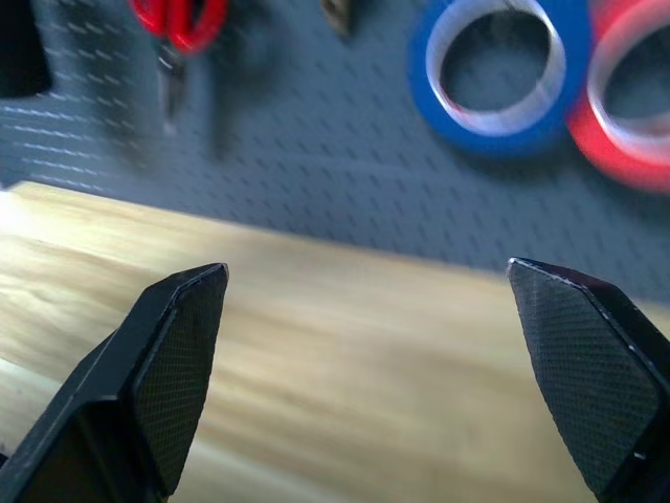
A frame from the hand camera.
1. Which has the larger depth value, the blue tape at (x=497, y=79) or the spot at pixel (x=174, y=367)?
blue tape at (x=497, y=79)
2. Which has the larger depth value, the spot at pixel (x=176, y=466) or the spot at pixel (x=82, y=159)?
spot at pixel (x=82, y=159)
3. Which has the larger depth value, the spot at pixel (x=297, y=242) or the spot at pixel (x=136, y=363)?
spot at pixel (x=297, y=242)
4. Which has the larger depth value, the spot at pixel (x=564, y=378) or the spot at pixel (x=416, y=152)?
spot at pixel (x=416, y=152)
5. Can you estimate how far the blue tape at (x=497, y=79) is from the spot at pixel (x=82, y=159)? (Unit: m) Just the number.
0.528
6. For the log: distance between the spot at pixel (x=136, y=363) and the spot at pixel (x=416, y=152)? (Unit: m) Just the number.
0.332
